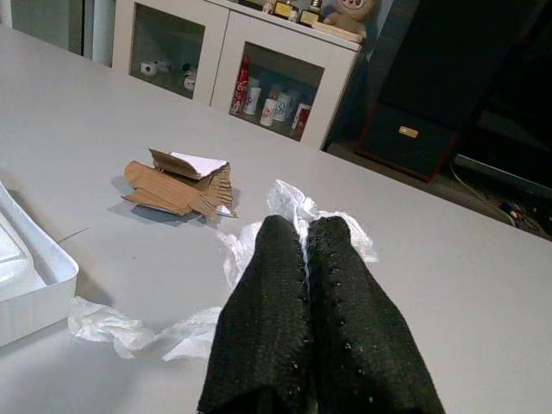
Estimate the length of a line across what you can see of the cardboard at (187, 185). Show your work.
Real span ≈ 10.1 cm
Opposite edges: (126, 176), (231, 192)
Apparent span = √((231 − 126)² + (192 − 176)²) = 106 px
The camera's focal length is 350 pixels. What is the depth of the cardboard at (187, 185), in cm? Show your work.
Distance = focal length × real span / apparent span = 350 × 10.1 / 106 = 33.3 cm
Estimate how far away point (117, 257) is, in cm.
25.1
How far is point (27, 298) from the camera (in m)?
0.174
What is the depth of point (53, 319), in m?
0.190
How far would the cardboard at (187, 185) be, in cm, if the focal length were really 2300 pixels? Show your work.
Distance = focal length × real span / apparent span = 2300 × 10.1 / 106 = 219.2 cm
